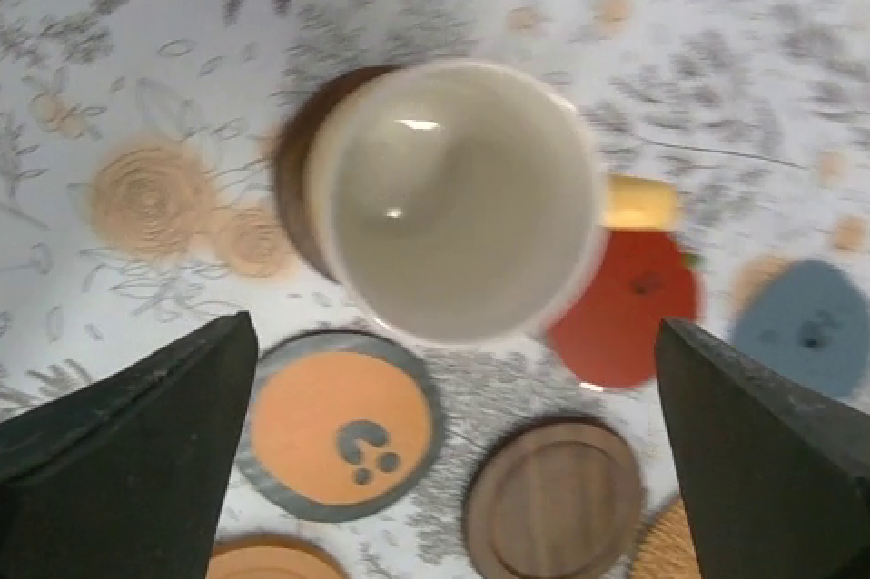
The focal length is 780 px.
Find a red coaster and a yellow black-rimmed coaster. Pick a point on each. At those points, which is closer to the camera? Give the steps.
Red coaster: at (643, 291), depth ≈ 35.6 cm
Yellow black-rimmed coaster: at (344, 420), depth ≈ 32.3 cm
Compare the depths: 32.3 < 35.6
Closer to the camera: yellow black-rimmed coaster
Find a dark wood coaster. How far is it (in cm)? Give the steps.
Pixel: (553, 505)
Edge pixels: (463, 532), (639, 488)
Apparent size = √((639 − 463)² + (532 − 488)²) = 181 px
Real size ≈ 8.7 cm
Depth = focal length × real size ÷ apparent size = 780 × 8.7 ÷ 181 = 37.5 cm
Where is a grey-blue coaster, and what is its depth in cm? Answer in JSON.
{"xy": [803, 333], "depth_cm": 38.9}
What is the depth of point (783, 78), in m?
0.363
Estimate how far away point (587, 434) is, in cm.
35.4
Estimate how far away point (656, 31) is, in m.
0.340
